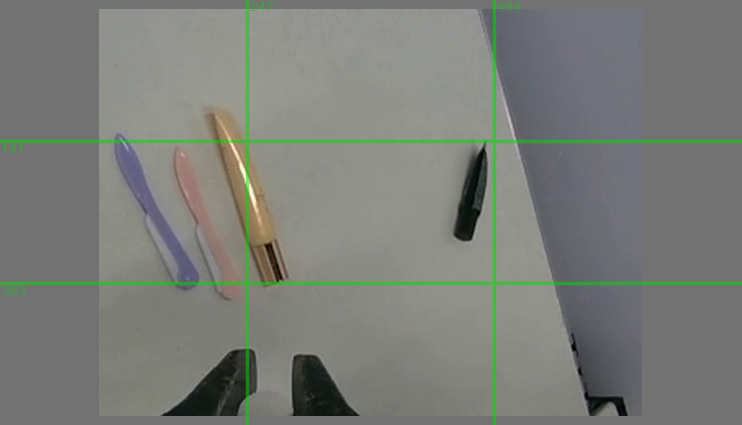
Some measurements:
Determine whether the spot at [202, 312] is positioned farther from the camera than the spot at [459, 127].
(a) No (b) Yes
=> (a)
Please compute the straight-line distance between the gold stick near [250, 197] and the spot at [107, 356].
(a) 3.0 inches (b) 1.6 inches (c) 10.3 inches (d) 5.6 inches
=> (d)
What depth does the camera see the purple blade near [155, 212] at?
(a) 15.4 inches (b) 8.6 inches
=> (a)
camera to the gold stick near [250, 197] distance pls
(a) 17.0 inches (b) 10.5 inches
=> (a)
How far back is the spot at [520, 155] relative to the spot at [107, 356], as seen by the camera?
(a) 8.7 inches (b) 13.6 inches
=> (b)
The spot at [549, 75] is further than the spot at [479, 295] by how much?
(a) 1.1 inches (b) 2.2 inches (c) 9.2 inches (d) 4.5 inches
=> (d)
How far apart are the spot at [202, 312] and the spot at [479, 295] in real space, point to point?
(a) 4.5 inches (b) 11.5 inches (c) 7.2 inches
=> (b)
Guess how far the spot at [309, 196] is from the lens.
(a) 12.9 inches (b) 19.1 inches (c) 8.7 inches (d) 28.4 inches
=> (b)
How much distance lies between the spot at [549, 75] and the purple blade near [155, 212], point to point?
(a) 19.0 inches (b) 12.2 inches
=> (a)
